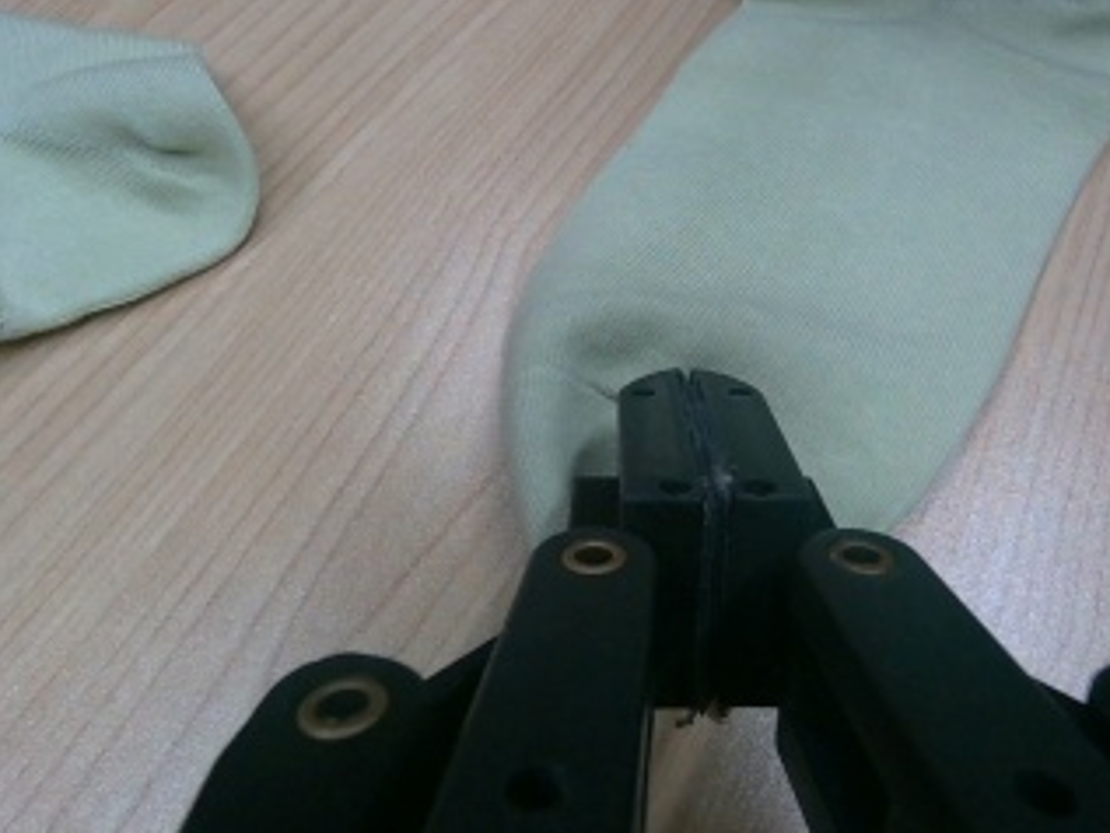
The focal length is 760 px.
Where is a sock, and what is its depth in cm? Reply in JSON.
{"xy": [800, 246], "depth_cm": 13.3}
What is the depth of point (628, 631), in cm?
6.1
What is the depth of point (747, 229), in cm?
13.5
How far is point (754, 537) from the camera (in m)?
0.075
